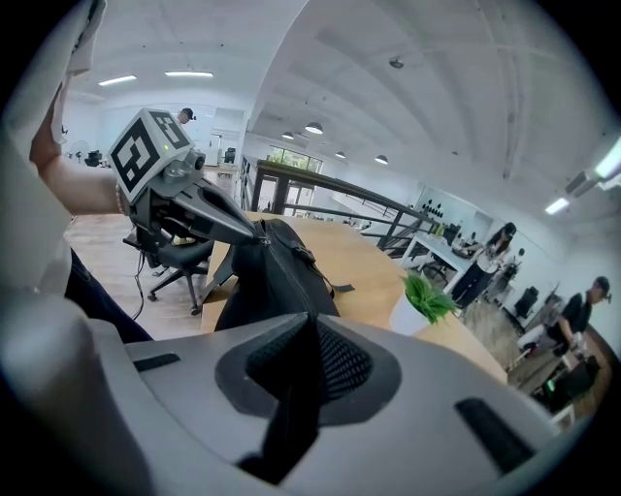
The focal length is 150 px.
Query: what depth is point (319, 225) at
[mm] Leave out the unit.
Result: 845
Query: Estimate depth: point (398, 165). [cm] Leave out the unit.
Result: 469.7
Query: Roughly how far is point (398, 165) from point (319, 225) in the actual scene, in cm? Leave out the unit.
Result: 579.4
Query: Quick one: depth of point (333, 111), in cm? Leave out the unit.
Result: 376.8
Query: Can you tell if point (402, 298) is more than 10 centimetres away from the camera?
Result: Yes.
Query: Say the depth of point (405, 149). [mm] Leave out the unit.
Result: 4423
